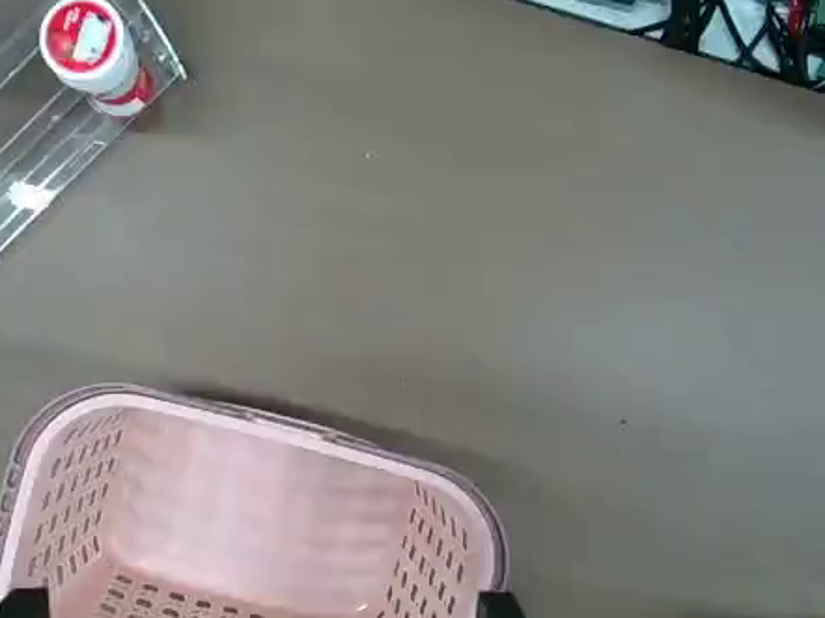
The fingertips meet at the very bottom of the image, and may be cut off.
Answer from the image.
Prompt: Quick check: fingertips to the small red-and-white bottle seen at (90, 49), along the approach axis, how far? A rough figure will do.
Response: 0.32 m.

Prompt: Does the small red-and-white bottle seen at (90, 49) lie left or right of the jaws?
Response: Confirmed: left.

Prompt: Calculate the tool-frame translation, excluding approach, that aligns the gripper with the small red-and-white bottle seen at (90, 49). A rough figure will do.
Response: Go 0.13 m to the left and 0.21 m up.

